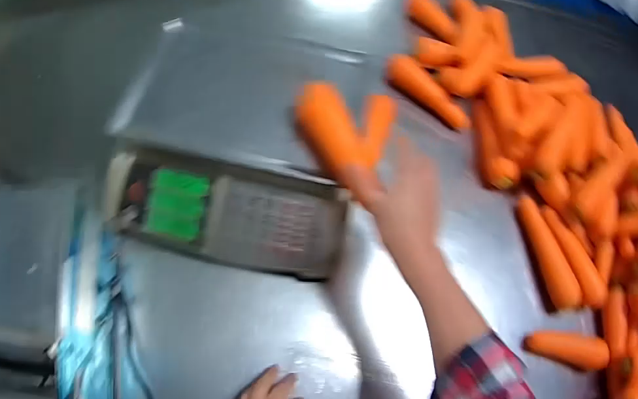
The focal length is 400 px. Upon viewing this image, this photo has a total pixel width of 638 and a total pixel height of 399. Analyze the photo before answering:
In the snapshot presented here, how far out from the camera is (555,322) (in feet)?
1.853

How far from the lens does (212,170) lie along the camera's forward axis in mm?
503

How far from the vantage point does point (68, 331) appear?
0.324 metres

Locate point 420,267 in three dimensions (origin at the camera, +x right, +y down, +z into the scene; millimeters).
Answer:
(100, 66, 382)

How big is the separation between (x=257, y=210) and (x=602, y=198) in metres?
0.585

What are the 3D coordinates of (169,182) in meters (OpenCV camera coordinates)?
(-0.196, -0.023, 0.505)

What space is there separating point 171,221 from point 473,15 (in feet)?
2.510

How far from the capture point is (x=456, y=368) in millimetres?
325

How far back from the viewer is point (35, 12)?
3.810ft

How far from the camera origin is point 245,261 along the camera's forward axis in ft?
1.723

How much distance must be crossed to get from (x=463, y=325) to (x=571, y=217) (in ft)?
1.352

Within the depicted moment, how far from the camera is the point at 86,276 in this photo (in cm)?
38.7

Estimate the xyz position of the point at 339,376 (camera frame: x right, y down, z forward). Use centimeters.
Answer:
(3.1, 22.6, 48.1)

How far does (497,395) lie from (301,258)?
30.5 centimetres

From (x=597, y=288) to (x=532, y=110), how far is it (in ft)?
1.100

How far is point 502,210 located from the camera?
25.83 inches

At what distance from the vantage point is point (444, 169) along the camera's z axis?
2.292 feet

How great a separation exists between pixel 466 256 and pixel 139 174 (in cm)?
55.4
